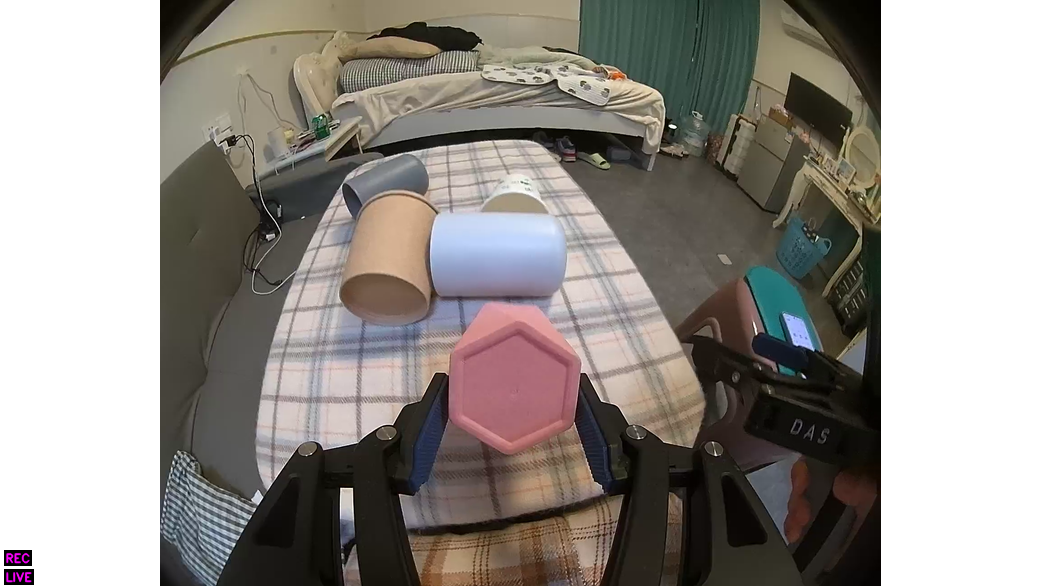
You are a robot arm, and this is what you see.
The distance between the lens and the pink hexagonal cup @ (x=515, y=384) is 9.5 centimeters.
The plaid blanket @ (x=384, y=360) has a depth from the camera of 20.2 centimeters.
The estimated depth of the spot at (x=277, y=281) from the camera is 51.5 centimeters.
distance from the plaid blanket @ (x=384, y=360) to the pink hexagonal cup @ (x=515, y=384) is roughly 15.4 centimeters
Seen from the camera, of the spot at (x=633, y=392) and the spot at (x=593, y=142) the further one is the spot at (x=593, y=142).
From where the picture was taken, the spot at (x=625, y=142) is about 181.4 centimeters away.
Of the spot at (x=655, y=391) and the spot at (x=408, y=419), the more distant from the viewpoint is the spot at (x=655, y=391).
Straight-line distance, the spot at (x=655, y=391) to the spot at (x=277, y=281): 80.9 centimeters.
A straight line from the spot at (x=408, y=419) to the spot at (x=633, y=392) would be 17.3 centimeters long.
